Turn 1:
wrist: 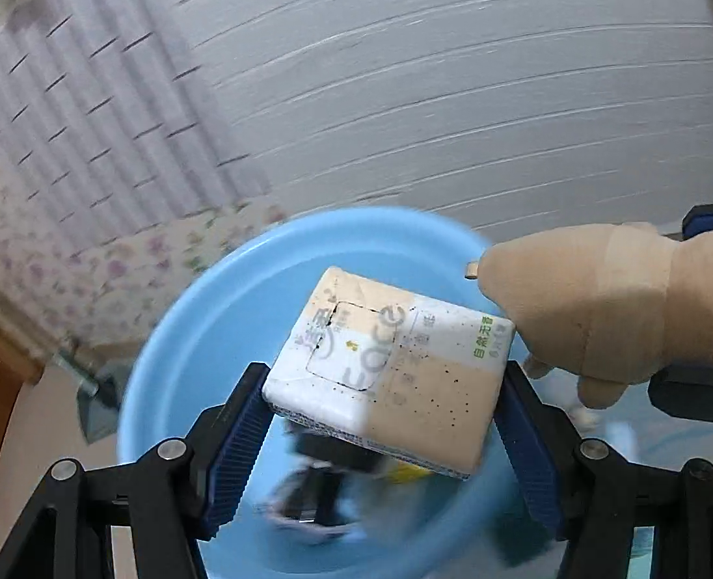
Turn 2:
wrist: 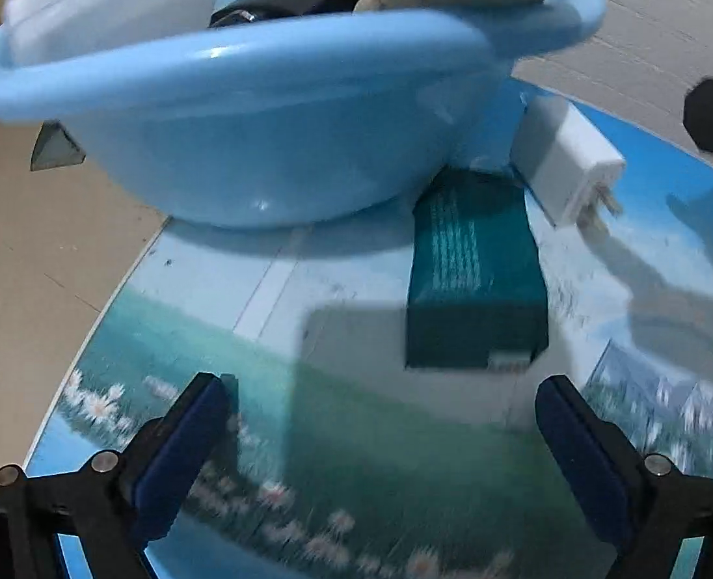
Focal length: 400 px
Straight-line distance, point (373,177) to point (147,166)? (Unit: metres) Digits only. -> 0.066
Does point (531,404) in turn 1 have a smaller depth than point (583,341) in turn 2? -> yes
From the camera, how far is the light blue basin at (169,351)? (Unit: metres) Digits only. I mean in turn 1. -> 0.266
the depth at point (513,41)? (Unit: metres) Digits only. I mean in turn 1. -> 0.500
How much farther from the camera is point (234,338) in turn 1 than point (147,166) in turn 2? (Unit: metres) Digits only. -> 0.200
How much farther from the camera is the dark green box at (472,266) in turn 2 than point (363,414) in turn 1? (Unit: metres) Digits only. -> 0.025
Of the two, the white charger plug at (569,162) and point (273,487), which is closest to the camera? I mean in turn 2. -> point (273,487)
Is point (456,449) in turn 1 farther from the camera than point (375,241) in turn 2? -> no
